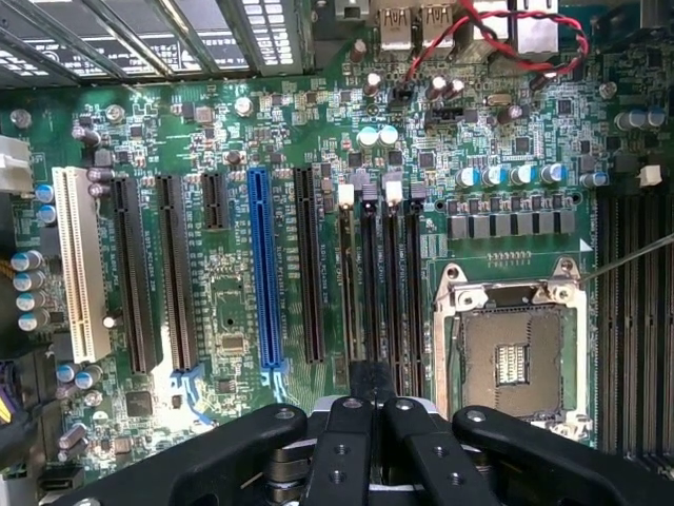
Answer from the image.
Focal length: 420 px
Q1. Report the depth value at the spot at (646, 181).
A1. Depth: 18.1cm.

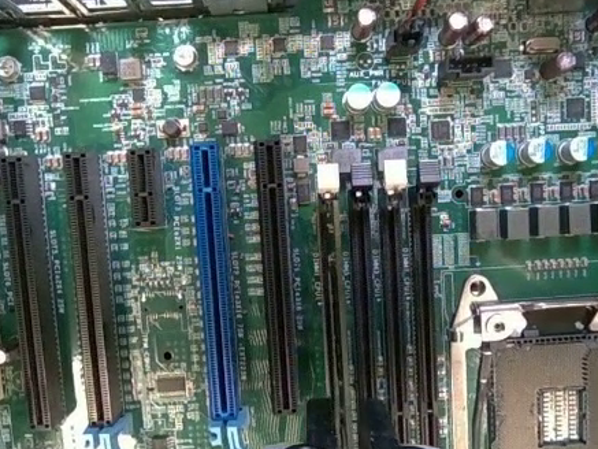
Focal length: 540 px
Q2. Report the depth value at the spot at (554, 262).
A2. Depth: 18.3cm.

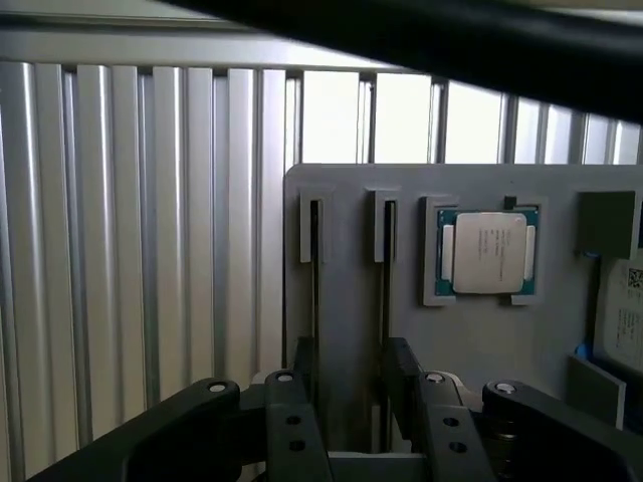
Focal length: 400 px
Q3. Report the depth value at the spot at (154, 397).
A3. Depth: 22.9cm.

